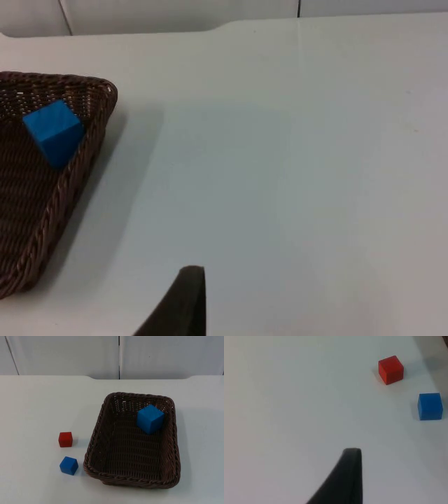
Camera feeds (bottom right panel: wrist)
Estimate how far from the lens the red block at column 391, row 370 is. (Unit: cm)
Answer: 49.4 cm
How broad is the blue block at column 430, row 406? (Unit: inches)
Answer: 1.3 in
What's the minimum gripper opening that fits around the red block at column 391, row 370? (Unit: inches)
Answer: 1.6 in
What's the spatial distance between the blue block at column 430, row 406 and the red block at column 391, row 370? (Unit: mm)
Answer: 83 mm
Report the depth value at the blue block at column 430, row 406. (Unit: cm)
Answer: 45.1 cm
